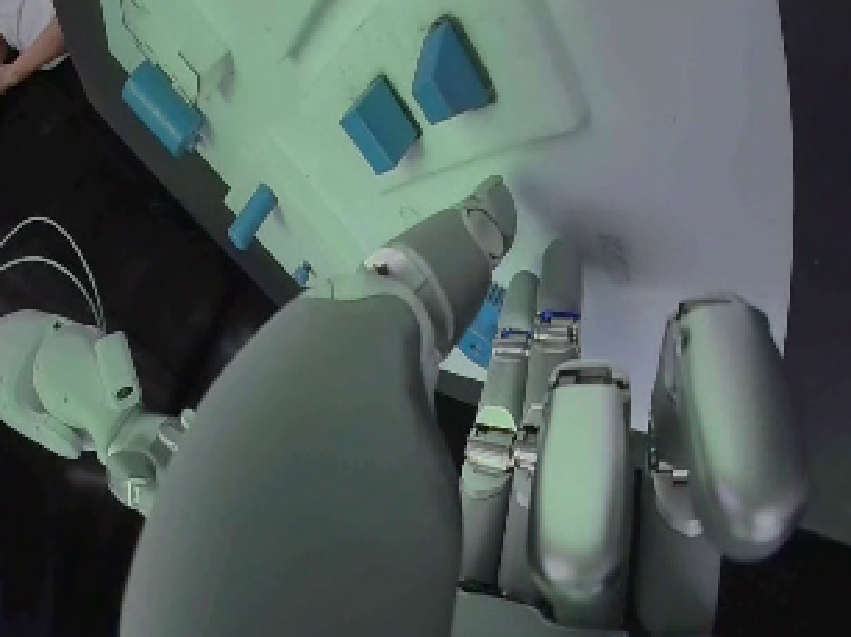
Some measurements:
How far should the jaws open to grab the blue block at (379, 121)? Tell me briefly.
Close to 1.9 cm.

Quick one: depth of the blue block at (379, 121)? Tell me briefly.
Roughly 11.6 cm from the viewpoint.

What distance is the blue cylinder at (148, 93) from the camera at? Tell me briefly.
Roughly 20.0 cm from the viewpoint.

